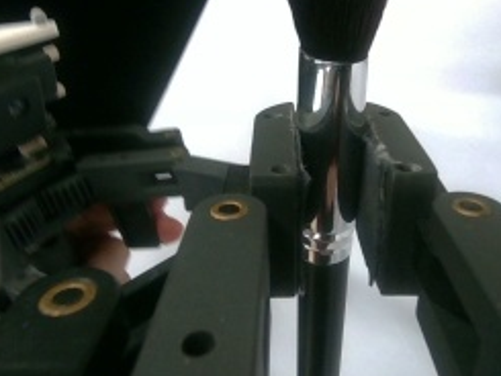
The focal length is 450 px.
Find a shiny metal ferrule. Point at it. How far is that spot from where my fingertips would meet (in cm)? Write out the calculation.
Where the fingertips would meet: pixel (326, 181), depth: about 11.2 cm
Shiny metal ferrule: pixel (332, 80), depth: about 9.1 cm
Ahead = object depth - fingertip depth = 9.1 - 11.2 = -2.1 cm
Right of the fingertips: about -0.1 cm
Down from the fingertips: about -2.2 cm
Distance = sqrt(ahead^2 + right^2 + down^2) = sqrt((-2.1)^2 + (-0.1)^2 + (-2.2)^2) = 3.0 cm
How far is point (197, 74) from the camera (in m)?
0.456
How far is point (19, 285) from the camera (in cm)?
12.6
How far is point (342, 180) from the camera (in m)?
0.098
